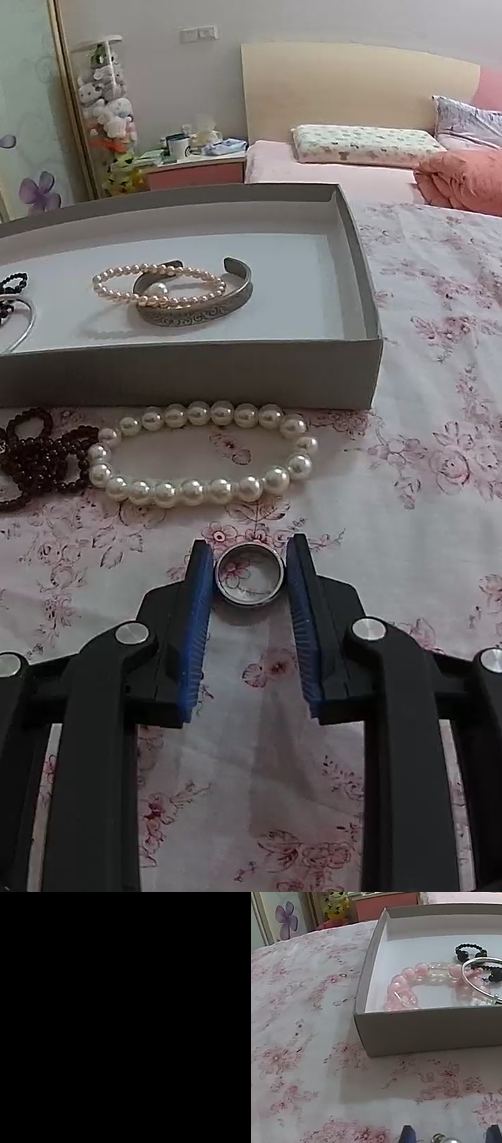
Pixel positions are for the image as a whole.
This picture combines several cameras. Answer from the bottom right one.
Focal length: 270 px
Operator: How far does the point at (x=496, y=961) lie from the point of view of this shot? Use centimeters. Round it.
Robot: Relative to the camera, the point at (x=496, y=961) sits at a depth of 22 centimetres.
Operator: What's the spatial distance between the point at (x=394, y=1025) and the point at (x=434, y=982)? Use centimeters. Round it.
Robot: Straight-line distance, the point at (x=394, y=1025) to the point at (x=434, y=982): 9 centimetres.
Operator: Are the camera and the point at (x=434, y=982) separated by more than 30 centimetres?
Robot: No.
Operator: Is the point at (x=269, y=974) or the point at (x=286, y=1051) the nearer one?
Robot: In the comparison between the point at (x=269, y=974) and the point at (x=286, y=1051), the closer to the camera is the point at (x=286, y=1051).
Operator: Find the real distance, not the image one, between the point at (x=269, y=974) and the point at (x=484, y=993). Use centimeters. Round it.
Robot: Measured in 3D, the distance from the point at (x=269, y=974) to the point at (x=484, y=993) is 26 centimetres.
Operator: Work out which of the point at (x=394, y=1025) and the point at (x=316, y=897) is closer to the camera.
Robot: Of the point at (x=394, y=1025) and the point at (x=316, y=897), nearest the camera position is the point at (x=394, y=1025).
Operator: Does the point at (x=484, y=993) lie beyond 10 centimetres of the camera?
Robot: Yes.
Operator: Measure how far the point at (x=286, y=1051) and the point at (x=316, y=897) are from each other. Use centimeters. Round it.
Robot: Going straight from the point at (x=286, y=1051) to the point at (x=316, y=897) covers 215 centimetres.
